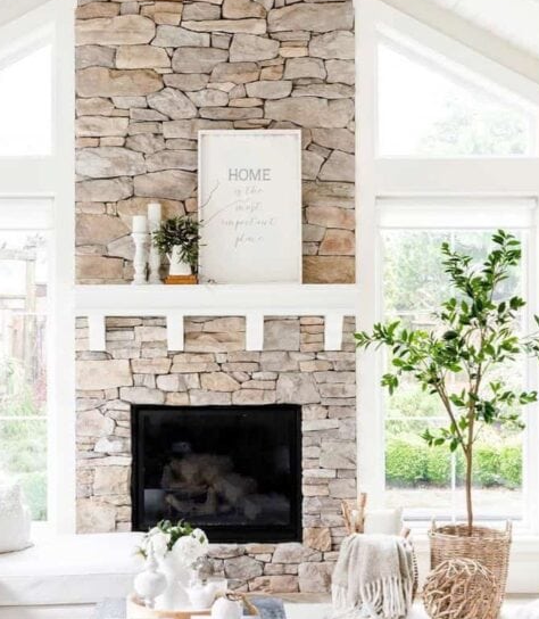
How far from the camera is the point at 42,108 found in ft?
20.4

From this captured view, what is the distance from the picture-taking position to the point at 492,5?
19.3 ft

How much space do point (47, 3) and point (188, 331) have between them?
6.64 ft

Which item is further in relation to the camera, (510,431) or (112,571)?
(510,431)

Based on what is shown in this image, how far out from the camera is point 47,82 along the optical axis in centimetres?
622

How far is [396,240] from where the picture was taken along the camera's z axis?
20.8 ft

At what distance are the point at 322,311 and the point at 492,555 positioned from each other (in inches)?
60.7

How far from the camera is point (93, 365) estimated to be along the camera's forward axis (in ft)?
19.9

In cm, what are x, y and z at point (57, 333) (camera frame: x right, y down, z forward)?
(-120, 14, 616)

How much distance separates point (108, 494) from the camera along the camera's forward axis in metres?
6.09

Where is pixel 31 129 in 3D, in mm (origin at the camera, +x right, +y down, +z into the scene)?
(-1369, -1035, 6206)

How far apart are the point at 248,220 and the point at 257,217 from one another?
0.05m

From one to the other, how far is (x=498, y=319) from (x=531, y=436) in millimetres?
1291

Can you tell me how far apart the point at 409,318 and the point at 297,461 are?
104 cm

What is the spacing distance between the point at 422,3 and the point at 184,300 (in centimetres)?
217

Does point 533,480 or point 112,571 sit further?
point 533,480

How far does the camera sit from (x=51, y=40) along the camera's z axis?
6.21 meters

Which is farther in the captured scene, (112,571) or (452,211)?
(452,211)

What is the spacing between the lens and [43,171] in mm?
6116

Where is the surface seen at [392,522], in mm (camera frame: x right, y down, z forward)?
(649, 1124, 5926)

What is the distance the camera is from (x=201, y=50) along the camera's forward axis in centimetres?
611
